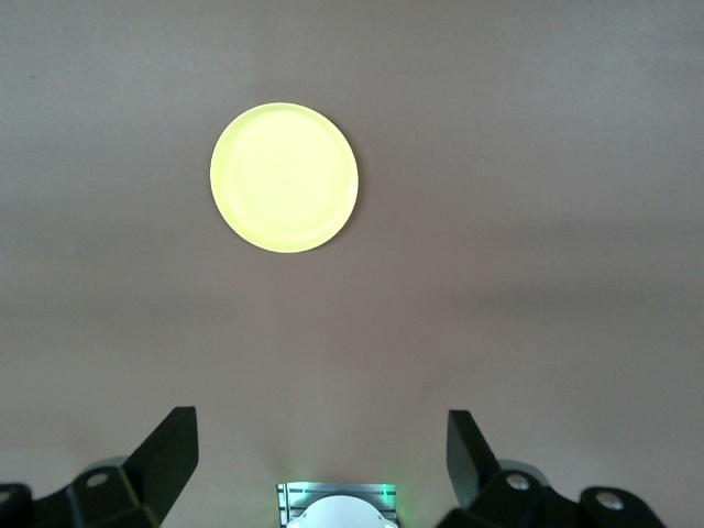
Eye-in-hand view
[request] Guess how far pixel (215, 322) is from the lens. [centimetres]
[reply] ~61.0 cm.
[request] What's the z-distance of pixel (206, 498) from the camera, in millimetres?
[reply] ~711 mm.
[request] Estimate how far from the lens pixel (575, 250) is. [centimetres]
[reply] ~55.8 cm.
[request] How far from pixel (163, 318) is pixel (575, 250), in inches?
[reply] ~22.8 in.
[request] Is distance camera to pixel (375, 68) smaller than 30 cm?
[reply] No.
